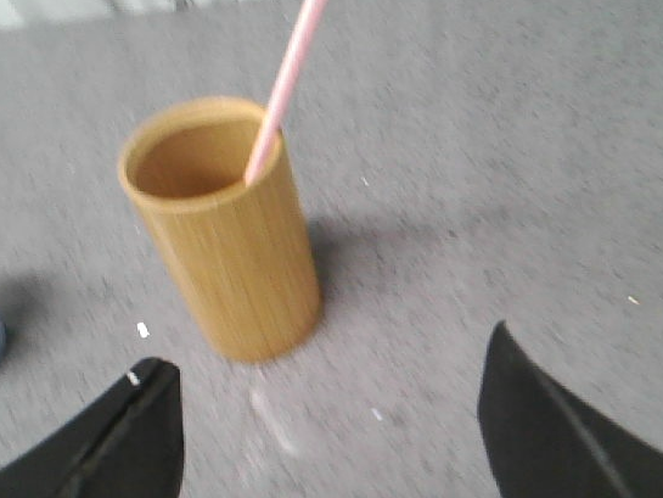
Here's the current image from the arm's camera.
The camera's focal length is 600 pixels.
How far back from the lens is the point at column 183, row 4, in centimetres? ~67.5 centimetres.
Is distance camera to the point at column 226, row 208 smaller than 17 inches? Yes.
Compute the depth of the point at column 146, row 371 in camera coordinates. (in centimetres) ~10.4 centimetres.
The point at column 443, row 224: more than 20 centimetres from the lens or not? Yes.
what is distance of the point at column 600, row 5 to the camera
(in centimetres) ~55.4 centimetres.
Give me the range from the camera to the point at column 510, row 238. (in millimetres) ~392 millimetres.
